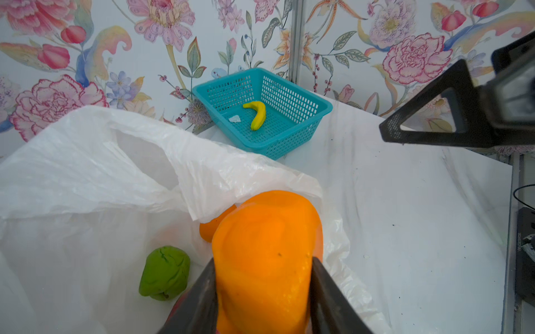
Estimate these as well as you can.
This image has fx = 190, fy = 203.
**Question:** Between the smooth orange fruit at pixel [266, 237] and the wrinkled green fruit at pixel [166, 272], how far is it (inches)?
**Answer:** Just about 10.3 inches.

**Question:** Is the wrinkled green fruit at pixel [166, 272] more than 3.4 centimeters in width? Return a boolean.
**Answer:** True

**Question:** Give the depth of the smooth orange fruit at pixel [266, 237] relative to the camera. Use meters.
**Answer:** 0.084 meters or so.

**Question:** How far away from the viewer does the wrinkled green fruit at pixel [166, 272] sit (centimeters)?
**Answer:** Around 26.9 centimeters.

